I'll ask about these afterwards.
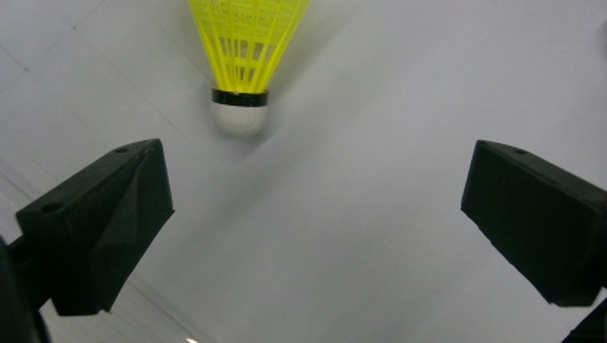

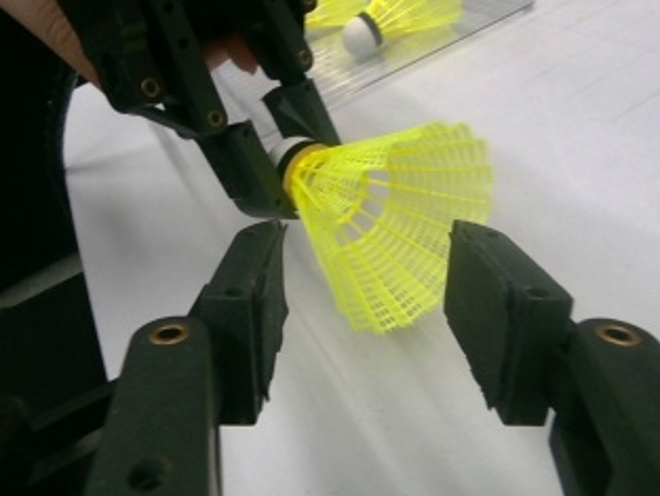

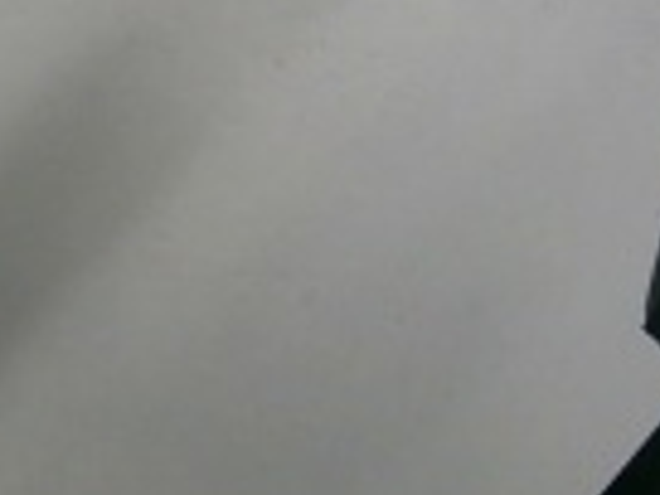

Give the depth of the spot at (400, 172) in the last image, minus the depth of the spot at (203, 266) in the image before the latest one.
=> -5.0 cm.
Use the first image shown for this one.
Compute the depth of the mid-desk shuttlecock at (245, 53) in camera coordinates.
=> 13.1 cm.
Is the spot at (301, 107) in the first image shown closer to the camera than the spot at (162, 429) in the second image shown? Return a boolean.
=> False
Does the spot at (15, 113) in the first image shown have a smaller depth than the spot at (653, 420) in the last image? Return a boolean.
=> True
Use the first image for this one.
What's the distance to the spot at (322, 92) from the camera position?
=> 16.8 cm.
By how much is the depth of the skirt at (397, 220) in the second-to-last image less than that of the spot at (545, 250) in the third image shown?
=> 2.9 cm.
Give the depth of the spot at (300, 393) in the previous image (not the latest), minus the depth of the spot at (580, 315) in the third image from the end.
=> -4.8 cm.
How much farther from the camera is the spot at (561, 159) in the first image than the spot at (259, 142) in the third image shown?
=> 3.2 cm.
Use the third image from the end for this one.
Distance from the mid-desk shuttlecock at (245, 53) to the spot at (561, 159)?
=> 20.7 cm.
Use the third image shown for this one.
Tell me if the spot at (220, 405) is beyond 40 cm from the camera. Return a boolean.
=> False
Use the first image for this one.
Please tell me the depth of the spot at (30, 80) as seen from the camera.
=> 14.5 cm.
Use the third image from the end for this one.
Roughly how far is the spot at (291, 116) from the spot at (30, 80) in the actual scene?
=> 12.5 cm.
